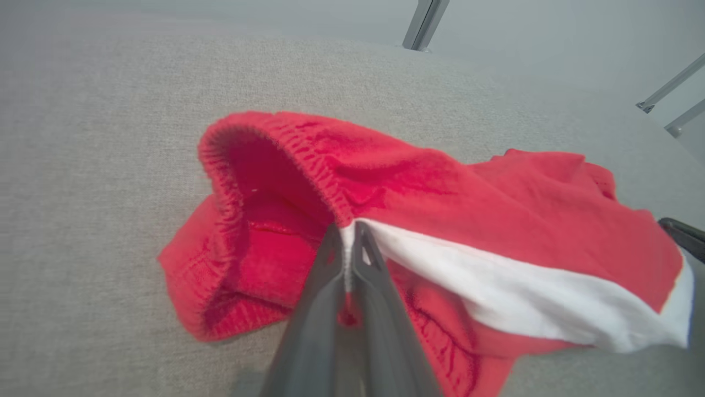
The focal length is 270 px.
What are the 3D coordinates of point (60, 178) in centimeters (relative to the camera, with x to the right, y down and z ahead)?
(-14.9, -1.6, 13.0)

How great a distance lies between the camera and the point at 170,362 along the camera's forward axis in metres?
0.105

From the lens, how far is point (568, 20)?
0.629m

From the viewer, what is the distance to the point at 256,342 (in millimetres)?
117

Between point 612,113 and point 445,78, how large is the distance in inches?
11.80

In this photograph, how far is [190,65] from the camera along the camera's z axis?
202mm

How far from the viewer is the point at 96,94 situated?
16.5 cm

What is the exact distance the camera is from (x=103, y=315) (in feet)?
0.349

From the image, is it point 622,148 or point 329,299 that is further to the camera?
point 622,148

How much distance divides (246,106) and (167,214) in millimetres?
95

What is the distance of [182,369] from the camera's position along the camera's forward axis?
0.105 m

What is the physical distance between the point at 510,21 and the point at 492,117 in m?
0.544

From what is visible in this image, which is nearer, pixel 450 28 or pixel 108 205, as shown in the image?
pixel 108 205

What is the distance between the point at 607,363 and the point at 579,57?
2.988ft

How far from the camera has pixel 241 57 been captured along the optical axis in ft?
0.737

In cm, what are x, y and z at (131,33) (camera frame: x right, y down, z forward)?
(-18.2, -14.5, 21.3)

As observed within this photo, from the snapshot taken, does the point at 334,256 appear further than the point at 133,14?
No

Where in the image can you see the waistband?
(309,160)
